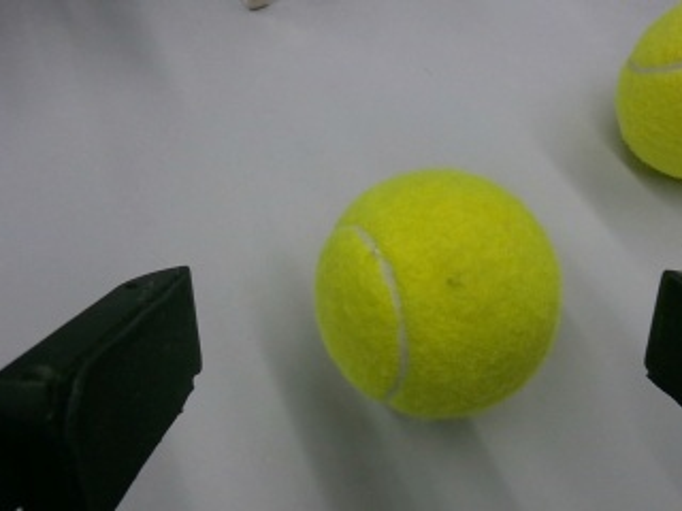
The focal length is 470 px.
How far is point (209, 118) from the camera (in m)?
0.20
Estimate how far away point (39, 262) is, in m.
0.17
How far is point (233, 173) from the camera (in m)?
0.19
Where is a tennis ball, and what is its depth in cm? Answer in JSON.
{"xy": [437, 275], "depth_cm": 9.8}
